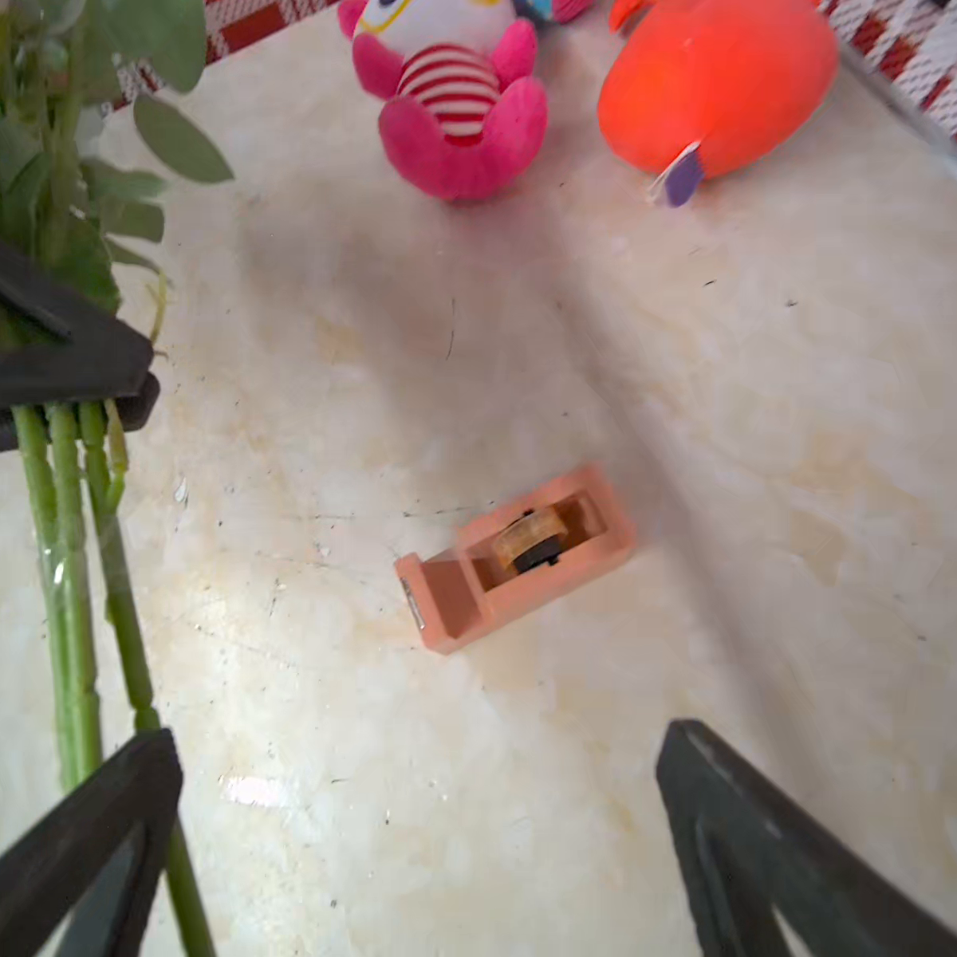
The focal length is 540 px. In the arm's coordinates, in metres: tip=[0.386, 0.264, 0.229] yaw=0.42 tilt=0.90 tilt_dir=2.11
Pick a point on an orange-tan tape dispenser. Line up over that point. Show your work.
Orange-tan tape dispenser: pixel (513, 556)
Spot straight below the gripper: (477, 748)
Offset right in the image ≈ 0.024 m
Offset up in the image ≈ 0.083 m
Image right, in the arm's axes = (cos(yaw), sin(yaw)) = (cos(0.42), sin(0.42)) = (0.913, 0.408)
Image up, in the arm's axes = (-sin(yaw), cos(yaw)) = (-0.408, 0.913)
Move = offset right × image right + offset up × image up = 0.024 × (0.913, 0.408) + 0.083 × (-0.408, 0.913) = (-0.012, 0.086) m
New position = tip + move = (0.386, 0.264) + (-0.012, 0.086) = (0.374, 0.350) m
Distance to move = √((-0.012)² + 0.086²) = 0.087 m
Lined up before moving (within 0.02 m)? 0.087 ≥ 0.02, so no
